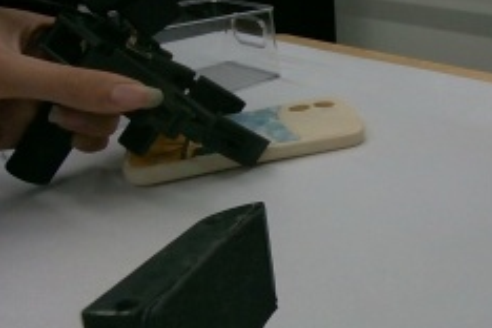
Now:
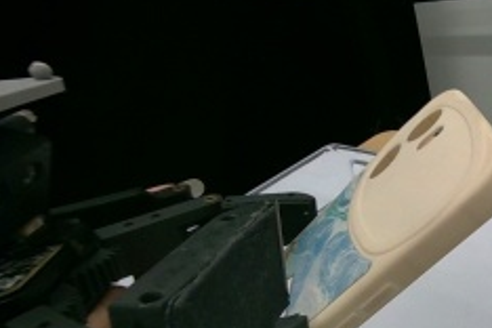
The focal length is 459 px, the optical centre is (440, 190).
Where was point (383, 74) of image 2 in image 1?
[291, 15]
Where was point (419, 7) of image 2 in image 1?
out of view
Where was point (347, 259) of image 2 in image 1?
moved
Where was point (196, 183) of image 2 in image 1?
moved
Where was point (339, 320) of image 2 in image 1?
moved
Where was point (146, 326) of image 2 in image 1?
on the gripper
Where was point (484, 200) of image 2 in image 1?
moved
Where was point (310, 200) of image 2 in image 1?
moved
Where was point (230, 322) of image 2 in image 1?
on the gripper
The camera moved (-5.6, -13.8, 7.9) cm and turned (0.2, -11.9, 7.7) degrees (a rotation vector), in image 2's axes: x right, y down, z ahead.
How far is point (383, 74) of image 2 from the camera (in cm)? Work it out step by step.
Same point in image 1: (291, 15)
Lens distortion: small
Without the rotation = (291, 15) rotated by (-0.2, 11.9, -7.7) degrees = (370, 39)
Shift in y = 39 - 74 = -35 px
Pixels from centre = 39 - 190 = -151 px
Depth = (focal length * move down - pixels from centre * move ahead) / shift = (459 * (-13.8) - (-151) * 7.9) / (-35) = (-6334.2 - (-1192.9)) / (-35) = -5141.3 / (-35) = 146.9 cm
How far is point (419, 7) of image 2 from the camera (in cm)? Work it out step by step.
Same point in image 1: out of view, so can't triangulate
Depth by eye ~ 171.0 cm
